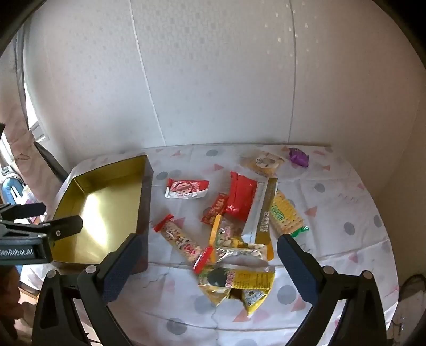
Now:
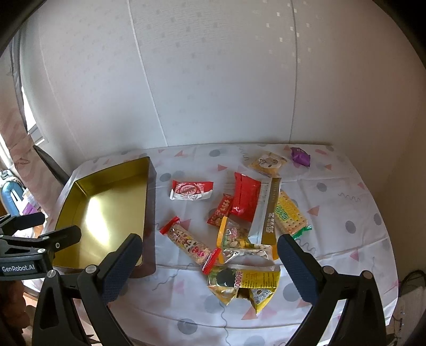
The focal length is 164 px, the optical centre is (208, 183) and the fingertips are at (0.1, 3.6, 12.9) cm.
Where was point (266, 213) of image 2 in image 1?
[261, 212]
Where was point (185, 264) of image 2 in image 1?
[177, 262]
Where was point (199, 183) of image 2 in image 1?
[194, 182]
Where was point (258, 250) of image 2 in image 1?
[251, 250]
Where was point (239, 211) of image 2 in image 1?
[234, 210]
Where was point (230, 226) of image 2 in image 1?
[224, 225]
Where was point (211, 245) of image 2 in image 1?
[203, 243]
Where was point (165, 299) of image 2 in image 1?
[155, 297]
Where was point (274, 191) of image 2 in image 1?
[270, 191]
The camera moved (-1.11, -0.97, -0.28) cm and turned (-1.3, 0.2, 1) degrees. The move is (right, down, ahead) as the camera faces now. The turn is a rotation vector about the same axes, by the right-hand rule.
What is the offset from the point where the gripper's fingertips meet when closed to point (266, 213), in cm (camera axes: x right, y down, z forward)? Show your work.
Same point in image 1: (261, 212)
Lens distortion: small
Without the rotation = (261, 212) rotated by (1.3, -0.2, -1) degrees = (261, 207)
Disparity in y = 207 − 213 = -6 px, too small to triangulate
Depth by eye ≈ 24.4 cm
Right of the camera ≈ 9.3 cm
Down from the camera ≈ 4.7 cm
Offset = (right, down, depth) − fingertips = (9.3, 4.7, 24.4) − (0.1, 3.6, 12.9) = (9.2, 1.1, 11.5) cm
Would closing now pinch that exact spot? no
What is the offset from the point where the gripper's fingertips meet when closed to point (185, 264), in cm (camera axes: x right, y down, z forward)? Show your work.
Same point in image 1: (177, 262)
Lens distortion: small
Without the rotation = (177, 262) rotated by (1.3, -0.2, -1) degrees = (178, 258)
Disparity in x = 178 − 185 = -7 px, too small to triangulate
Depth by eye ≈ 24.7 cm
Right of the camera ≈ -3.9 cm
Down from the camera ≈ 13.4 cm
Offset = (right, down, depth) − fingertips = (-3.9, 13.4, 24.7) − (0.1, 3.6, 12.9) = (-4.0, 9.8, 11.8) cm
Would closing now pinch that exact spot? no
